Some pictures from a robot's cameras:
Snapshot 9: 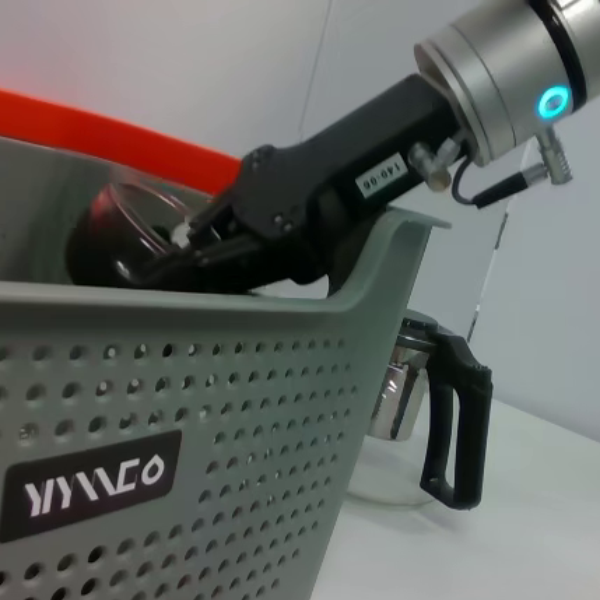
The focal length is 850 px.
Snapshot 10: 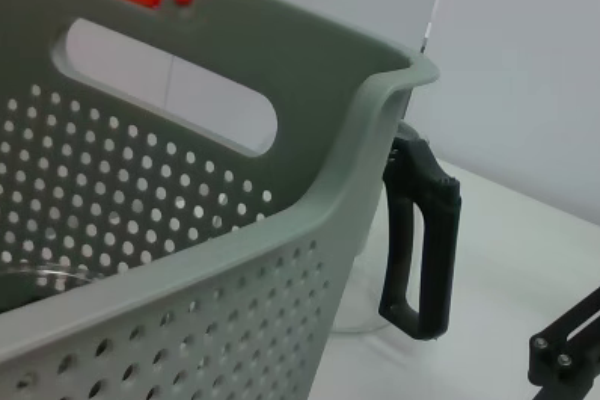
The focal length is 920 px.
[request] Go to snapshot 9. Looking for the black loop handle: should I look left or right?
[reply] right
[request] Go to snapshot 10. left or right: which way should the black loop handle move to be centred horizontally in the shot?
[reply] left
